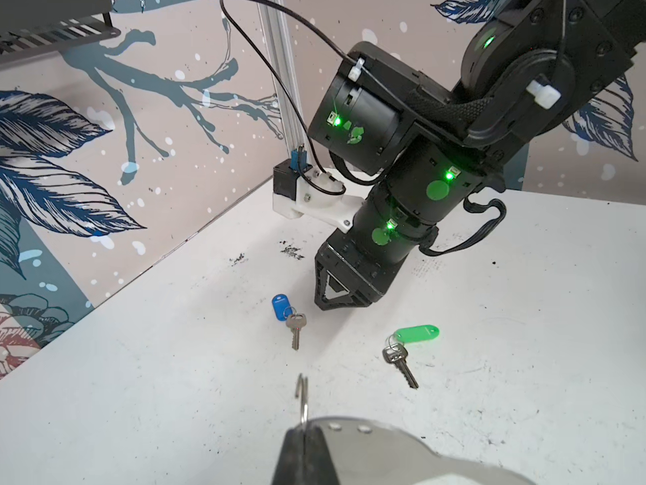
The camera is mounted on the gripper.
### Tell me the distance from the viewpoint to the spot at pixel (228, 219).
67 centimetres.

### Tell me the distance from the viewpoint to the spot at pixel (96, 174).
52 centimetres.

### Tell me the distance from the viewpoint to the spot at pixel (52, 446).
34 centimetres.

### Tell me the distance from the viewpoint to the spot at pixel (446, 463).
29 centimetres.

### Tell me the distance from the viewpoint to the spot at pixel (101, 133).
52 centimetres.

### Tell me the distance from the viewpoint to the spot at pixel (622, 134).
54 centimetres.

